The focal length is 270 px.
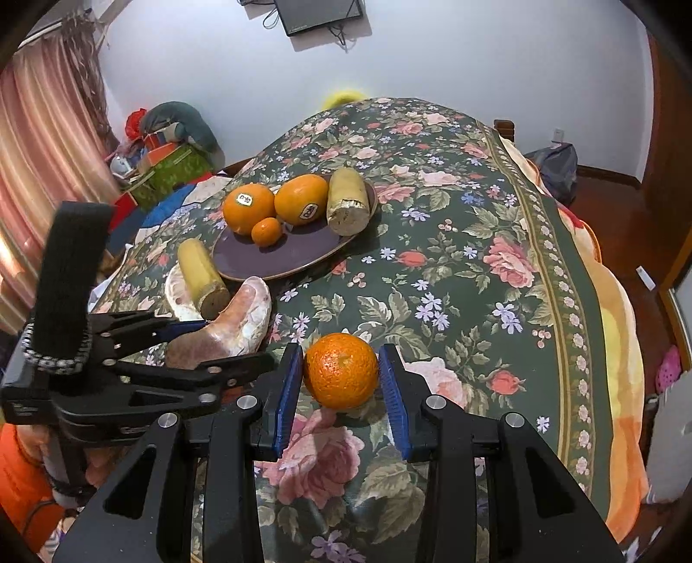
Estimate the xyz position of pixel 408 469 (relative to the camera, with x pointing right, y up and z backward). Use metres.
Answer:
(0.037, -0.095, -0.113)

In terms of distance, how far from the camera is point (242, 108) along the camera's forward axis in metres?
1.271

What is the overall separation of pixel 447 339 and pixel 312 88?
1499 millimetres

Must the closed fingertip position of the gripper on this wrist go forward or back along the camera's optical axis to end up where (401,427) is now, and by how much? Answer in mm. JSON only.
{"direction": "back", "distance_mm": 59}

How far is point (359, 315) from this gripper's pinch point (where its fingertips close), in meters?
0.060

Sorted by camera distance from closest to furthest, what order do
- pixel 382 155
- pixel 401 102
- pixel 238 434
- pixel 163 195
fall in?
pixel 238 434 → pixel 382 155 → pixel 401 102 → pixel 163 195

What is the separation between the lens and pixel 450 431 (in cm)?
6.2

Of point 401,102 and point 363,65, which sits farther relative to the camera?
point 363,65

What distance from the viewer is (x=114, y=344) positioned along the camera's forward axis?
0.125 meters

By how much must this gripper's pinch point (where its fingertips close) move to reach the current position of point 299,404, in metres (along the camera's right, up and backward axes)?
(-0.024, -0.034, -0.021)

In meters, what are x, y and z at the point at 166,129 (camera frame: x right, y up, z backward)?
(-1.079, 0.995, -1.210)

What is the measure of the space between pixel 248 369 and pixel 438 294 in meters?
0.137

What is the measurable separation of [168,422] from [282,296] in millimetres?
164

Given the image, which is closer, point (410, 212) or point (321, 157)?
point (410, 212)

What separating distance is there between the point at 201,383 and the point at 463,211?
26.9 centimetres

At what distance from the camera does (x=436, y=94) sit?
105.8 cm

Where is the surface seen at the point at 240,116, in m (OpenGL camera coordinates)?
(-0.598, 1.042, -1.317)

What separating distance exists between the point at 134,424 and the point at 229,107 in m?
1.756

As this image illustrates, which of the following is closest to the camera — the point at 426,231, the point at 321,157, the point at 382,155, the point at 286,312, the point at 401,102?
the point at 286,312

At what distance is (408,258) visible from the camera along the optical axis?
0.721 feet

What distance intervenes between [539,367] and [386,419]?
4.28 inches

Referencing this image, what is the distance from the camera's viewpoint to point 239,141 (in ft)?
4.769

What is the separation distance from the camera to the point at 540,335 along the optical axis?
148 mm

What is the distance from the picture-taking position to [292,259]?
256 millimetres

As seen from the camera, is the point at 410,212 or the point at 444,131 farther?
the point at 444,131

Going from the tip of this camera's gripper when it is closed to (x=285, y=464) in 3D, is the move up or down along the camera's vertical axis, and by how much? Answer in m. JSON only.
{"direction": "down", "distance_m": 0.063}

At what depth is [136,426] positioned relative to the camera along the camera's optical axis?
0.076 m
